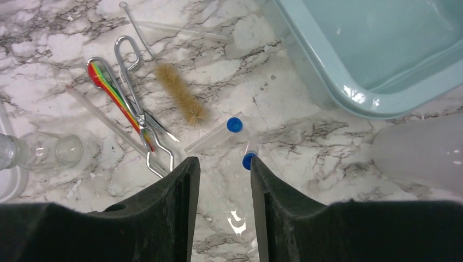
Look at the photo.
Suppose the planner mirrors the frame horizontally. Which side, right or left, holds the white lid seen at (x=13, y=177)?
Answer: right
To help a person at the camera spot the blue cap seen at (x=233, y=123), should I tell them it's left or right of the white lid seen at (x=13, y=177)?
Answer: right
